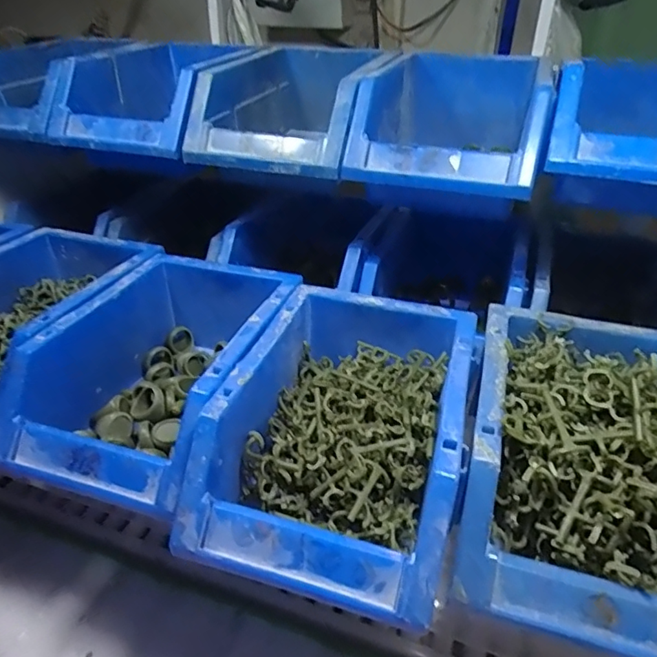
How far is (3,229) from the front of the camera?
435mm

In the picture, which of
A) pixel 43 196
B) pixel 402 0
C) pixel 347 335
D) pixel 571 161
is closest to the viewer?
pixel 571 161

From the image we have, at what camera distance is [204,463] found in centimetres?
23.7

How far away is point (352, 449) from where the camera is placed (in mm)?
259

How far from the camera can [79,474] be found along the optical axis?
26.8 centimetres

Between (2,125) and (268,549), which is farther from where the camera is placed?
(2,125)

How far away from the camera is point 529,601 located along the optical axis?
0.701 ft

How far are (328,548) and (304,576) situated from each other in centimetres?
1.7

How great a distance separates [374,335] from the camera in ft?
1.159

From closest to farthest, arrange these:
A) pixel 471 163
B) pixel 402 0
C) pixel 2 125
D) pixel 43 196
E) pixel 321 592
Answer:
1. pixel 321 592
2. pixel 471 163
3. pixel 2 125
4. pixel 43 196
5. pixel 402 0

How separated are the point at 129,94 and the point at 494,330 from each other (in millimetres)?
402

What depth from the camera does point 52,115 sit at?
0.417 meters

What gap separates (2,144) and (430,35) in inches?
21.11

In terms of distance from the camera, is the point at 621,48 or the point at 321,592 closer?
the point at 321,592

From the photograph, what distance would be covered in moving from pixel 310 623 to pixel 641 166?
0.355 m

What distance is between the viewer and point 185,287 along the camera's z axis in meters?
0.394

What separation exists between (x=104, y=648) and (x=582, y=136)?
1.392ft

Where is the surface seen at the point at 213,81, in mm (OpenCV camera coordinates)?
(-85, -182, 372)

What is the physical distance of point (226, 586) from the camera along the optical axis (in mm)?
370

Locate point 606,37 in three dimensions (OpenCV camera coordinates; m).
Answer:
(0.363, -0.380, 0.661)

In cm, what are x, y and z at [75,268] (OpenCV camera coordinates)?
(-21.9, -5.2, 43.8)

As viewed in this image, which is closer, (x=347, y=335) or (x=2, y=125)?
(x=347, y=335)

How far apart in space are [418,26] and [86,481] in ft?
2.230
